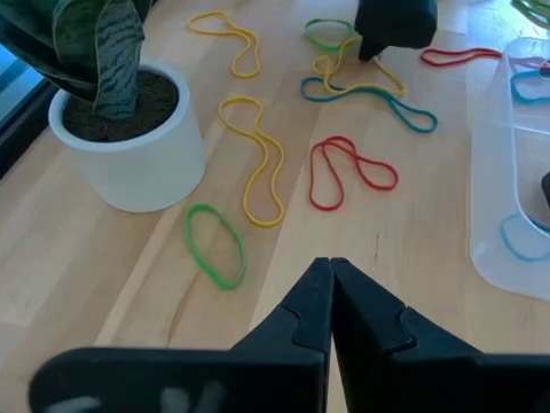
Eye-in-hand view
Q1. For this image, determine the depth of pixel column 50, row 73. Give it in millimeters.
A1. 204 millimeters

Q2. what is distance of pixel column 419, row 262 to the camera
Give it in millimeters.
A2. 269 millimeters

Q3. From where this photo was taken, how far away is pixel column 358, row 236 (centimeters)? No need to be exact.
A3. 28 centimeters

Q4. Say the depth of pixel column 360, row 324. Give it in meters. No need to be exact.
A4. 0.08 meters

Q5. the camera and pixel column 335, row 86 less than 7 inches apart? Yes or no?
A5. no

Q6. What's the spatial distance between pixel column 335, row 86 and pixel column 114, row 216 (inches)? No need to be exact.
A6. 10 inches

